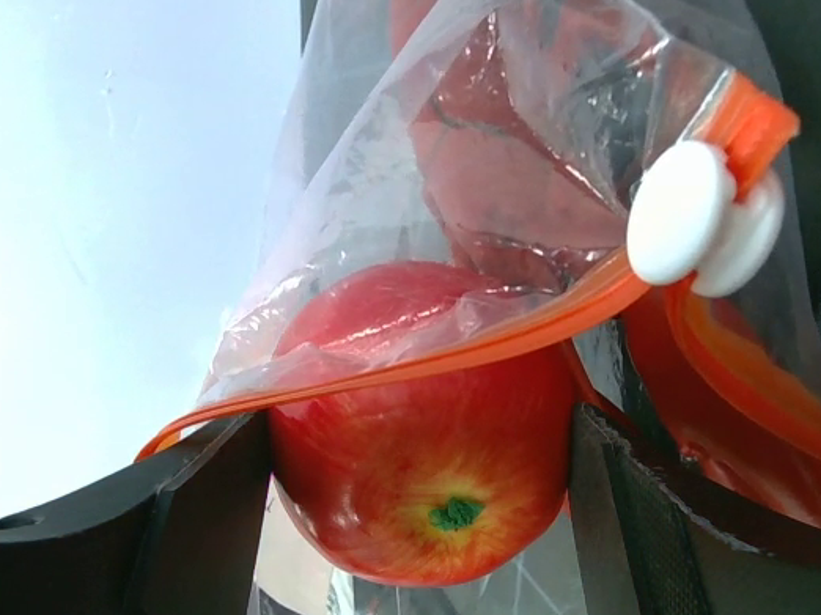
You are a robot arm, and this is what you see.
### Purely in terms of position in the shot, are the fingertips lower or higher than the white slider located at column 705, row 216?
Lower

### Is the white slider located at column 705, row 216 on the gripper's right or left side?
Right

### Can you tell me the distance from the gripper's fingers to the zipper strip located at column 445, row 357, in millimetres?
38 millimeters

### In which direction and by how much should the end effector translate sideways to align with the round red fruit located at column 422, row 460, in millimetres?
Right: 1 millimeter

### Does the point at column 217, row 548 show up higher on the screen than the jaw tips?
No

